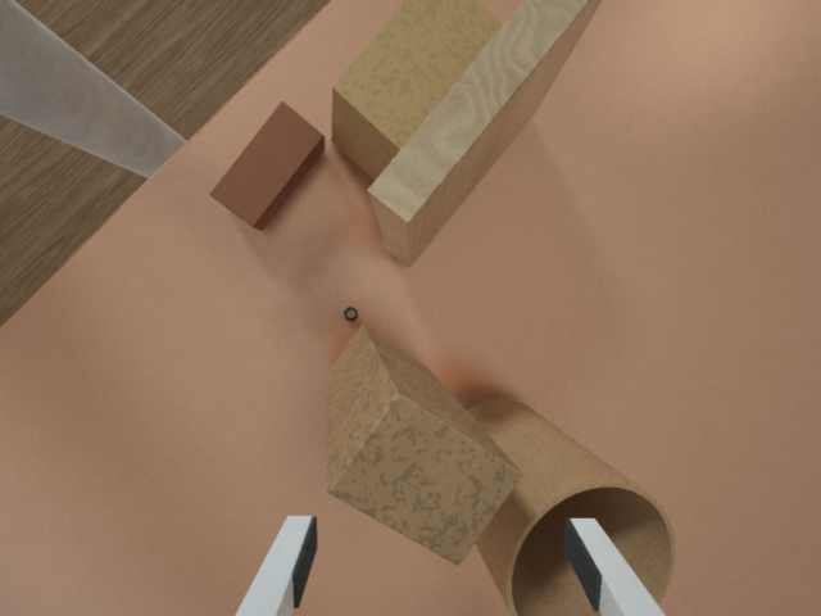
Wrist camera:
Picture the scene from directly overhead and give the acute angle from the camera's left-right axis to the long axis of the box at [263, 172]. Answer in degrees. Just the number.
52

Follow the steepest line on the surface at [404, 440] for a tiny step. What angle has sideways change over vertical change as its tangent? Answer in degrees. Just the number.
90

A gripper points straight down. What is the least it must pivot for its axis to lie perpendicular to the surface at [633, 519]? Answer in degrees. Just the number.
90

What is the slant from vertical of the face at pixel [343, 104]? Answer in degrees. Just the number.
1

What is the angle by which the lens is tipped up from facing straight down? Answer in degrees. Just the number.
13

